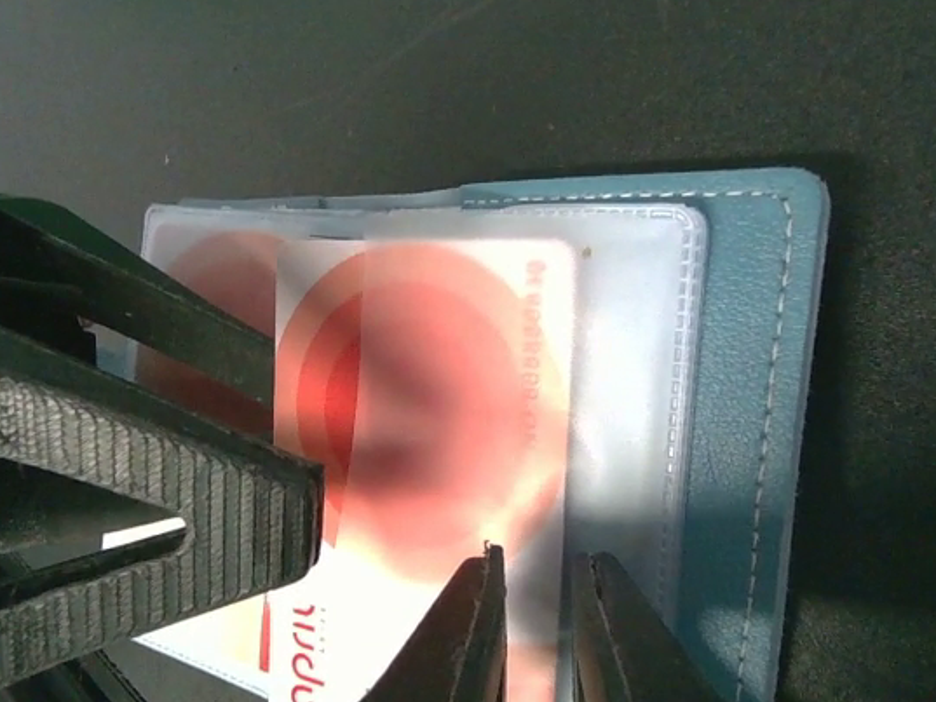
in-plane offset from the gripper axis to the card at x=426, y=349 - Left by 2 cm; up by 3 cm
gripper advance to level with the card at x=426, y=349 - 2 cm
